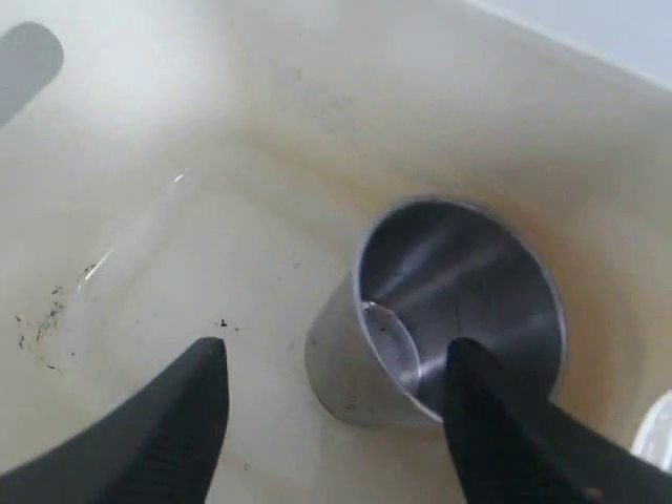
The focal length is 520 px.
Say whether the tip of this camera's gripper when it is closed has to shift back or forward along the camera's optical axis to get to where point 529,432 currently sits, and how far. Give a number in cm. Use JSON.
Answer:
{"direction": "back", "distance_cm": 4.1}

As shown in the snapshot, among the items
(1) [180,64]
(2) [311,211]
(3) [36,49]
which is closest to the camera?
(3) [36,49]

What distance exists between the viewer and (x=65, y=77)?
0.669ft

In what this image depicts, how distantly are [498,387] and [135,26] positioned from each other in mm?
193

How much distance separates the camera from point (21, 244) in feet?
0.74

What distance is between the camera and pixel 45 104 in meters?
0.20

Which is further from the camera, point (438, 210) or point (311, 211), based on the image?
point (311, 211)

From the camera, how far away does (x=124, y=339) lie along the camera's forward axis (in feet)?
0.84

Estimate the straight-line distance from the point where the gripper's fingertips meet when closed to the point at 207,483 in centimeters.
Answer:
3.5

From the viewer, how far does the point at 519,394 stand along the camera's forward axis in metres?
0.09

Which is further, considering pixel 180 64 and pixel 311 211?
pixel 311 211

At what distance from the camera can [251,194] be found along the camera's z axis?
0.920ft

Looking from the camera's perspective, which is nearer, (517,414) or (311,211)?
(517,414)

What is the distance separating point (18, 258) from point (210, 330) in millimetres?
89

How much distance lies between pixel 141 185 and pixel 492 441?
22.8cm

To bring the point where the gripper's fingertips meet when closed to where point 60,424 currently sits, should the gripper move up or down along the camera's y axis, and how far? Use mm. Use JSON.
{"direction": "down", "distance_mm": 58}

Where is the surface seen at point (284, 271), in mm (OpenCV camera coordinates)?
(-25, 21, 263)

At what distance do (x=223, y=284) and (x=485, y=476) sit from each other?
18.9 centimetres

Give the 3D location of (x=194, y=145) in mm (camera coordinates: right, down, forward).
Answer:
(-75, -46, 280)

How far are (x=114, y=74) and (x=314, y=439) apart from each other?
0.588 feet

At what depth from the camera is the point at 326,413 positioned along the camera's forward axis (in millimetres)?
234

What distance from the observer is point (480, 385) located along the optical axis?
96 mm

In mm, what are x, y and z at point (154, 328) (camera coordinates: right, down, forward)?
(-88, 48, 257)

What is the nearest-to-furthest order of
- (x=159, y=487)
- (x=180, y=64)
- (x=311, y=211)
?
1. (x=159, y=487)
2. (x=180, y=64)
3. (x=311, y=211)

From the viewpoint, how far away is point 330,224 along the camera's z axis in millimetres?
269

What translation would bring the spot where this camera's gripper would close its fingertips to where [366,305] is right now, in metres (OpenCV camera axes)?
(0.014, 0.001, 0.124)
